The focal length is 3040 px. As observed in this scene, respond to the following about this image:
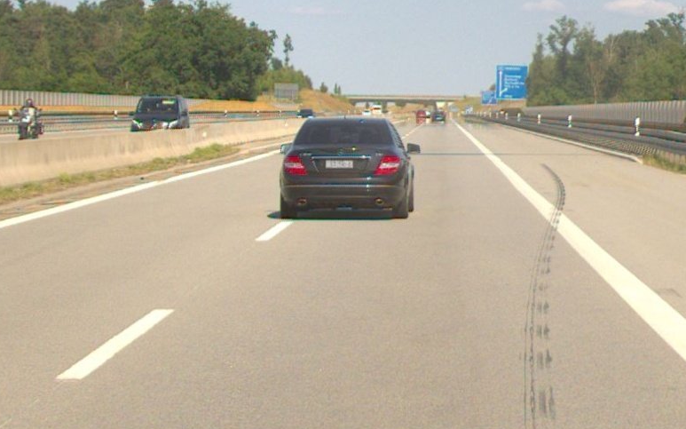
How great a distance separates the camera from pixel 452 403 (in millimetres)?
15618

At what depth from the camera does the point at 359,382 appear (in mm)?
16893

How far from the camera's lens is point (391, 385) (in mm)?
16632

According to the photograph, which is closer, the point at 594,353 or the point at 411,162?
the point at 594,353

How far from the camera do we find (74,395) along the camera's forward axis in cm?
1605

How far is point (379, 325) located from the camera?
2119 centimetres

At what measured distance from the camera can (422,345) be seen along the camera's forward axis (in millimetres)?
19275

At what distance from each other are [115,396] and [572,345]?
14.0ft

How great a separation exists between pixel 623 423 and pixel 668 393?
1693 mm

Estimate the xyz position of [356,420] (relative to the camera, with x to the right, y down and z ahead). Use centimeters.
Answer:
(7, 100, 1486)

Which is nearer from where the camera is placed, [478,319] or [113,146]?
[478,319]

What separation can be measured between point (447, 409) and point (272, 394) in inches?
45.3

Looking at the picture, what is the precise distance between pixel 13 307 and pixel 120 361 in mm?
4978

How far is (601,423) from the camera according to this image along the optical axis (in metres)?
14.7

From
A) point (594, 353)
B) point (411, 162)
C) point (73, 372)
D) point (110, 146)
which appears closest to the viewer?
point (73, 372)

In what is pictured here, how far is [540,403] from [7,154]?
3392cm

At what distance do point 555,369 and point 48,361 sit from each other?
119 inches

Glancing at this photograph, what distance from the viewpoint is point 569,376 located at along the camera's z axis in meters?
17.4

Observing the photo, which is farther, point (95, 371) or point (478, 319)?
point (478, 319)

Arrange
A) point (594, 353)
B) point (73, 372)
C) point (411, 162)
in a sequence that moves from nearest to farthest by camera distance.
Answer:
point (73, 372), point (594, 353), point (411, 162)

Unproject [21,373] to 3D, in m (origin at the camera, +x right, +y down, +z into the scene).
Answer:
(-1.82, 0.89, 17.44)

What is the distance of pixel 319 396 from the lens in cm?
1629

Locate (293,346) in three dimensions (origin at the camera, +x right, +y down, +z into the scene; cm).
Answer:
(-31, 82, 1920)
